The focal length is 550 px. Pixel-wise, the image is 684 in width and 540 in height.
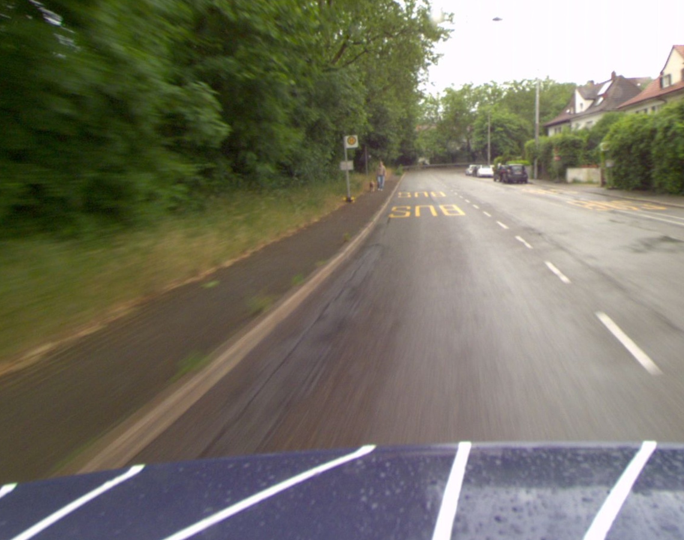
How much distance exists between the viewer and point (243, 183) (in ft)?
50.1

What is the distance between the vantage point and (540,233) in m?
12.2

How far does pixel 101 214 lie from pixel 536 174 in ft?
143

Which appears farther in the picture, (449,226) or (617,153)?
(617,153)

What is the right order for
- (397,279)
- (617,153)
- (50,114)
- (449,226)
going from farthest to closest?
(617,153), (449,226), (397,279), (50,114)

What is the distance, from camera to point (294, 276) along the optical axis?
8.27m

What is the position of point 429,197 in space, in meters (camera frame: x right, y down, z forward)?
(4.24, -3.38, 25.42)

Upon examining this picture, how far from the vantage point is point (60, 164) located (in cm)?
791

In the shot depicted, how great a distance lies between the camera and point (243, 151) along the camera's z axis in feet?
53.3

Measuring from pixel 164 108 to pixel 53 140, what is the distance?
1.50m

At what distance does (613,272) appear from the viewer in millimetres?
7625

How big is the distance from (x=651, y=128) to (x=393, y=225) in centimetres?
1363

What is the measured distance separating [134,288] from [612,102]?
2360 inches

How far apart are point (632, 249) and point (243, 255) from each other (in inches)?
272

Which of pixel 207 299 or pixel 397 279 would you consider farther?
pixel 397 279

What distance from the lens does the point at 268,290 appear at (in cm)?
755

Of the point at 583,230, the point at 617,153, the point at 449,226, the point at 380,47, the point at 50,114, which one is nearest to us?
the point at 50,114

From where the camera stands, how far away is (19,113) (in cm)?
635

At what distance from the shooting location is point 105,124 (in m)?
8.56

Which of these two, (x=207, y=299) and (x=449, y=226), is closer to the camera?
(x=207, y=299)

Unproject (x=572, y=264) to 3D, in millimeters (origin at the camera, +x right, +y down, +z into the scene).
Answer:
(3751, -44, 8433)

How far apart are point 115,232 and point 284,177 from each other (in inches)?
456

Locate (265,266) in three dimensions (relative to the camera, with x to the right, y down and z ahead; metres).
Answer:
(-1.08, -0.11, 9.20)
